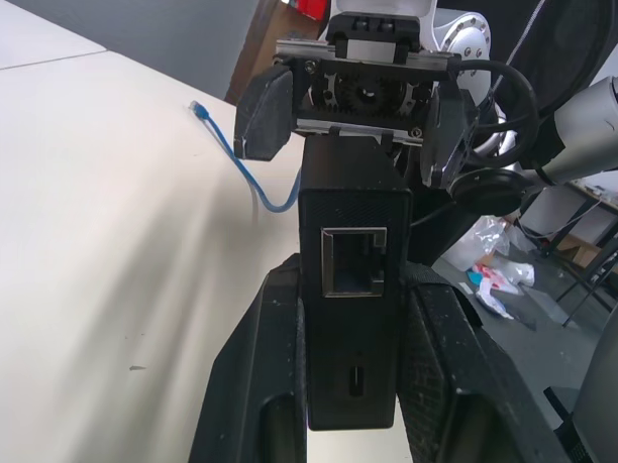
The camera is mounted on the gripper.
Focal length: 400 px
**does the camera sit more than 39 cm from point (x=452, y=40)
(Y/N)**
N

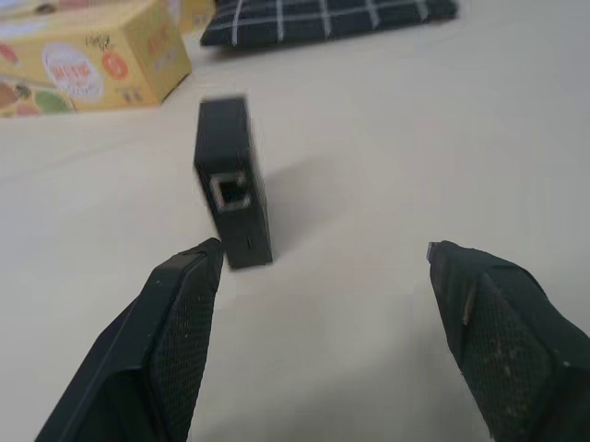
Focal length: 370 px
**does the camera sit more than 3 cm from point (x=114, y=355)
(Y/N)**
Y

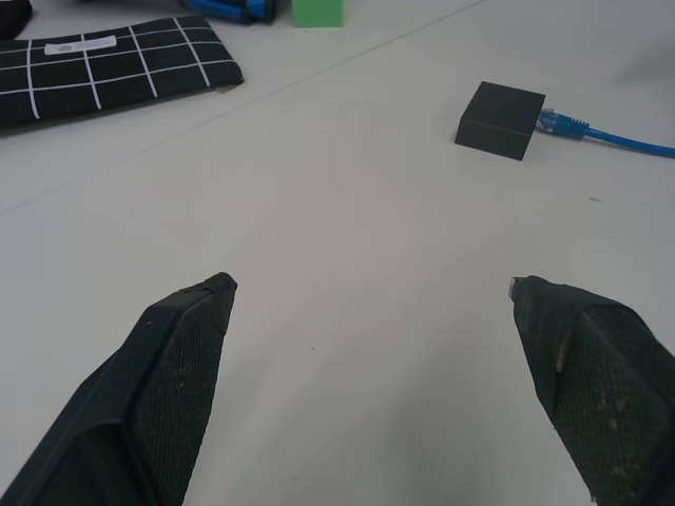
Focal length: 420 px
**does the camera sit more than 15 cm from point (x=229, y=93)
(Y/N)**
Y

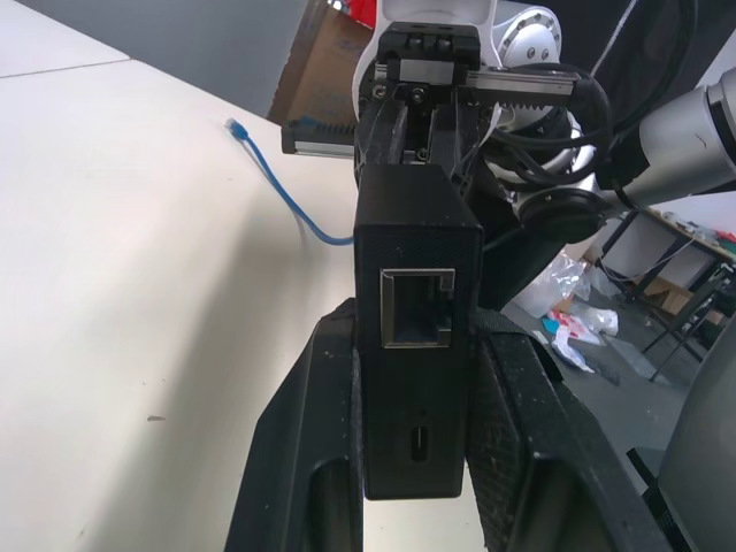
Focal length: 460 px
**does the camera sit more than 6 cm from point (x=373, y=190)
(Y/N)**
Y

